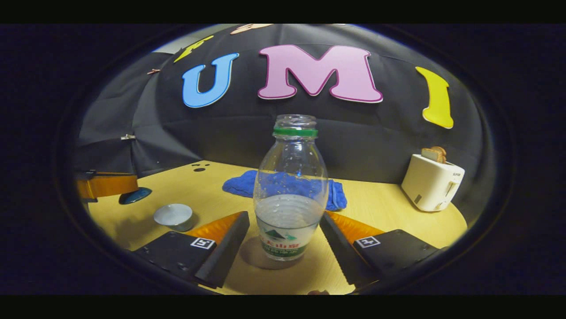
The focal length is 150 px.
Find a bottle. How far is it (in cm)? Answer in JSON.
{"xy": [292, 178], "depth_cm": 11.1}
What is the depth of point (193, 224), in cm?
25.2
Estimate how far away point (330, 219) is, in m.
0.126
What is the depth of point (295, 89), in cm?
39.5
